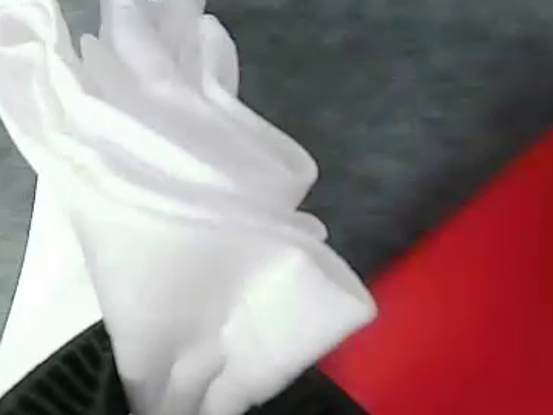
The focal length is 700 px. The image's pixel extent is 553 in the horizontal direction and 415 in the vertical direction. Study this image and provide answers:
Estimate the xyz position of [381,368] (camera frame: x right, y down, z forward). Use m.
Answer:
(0.030, 0.046, 0.202)

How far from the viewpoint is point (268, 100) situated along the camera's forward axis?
24.3cm

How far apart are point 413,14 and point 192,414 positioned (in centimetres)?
16.5

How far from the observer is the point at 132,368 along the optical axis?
0.377 feet

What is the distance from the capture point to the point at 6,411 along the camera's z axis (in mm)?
96

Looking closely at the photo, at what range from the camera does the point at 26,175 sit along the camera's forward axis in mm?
261

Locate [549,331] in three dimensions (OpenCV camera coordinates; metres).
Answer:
(0.076, 0.035, 0.204)

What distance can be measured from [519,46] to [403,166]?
5.0cm

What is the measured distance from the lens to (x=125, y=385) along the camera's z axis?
0.381 ft

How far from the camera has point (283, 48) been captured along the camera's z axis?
0.243m

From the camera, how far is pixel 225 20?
0.816 ft

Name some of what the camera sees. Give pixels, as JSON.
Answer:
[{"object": "white shirt", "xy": [175, 183]}]

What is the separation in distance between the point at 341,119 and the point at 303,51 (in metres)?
0.027

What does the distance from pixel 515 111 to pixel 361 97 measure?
0.155 ft

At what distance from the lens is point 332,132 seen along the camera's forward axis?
0.780 feet
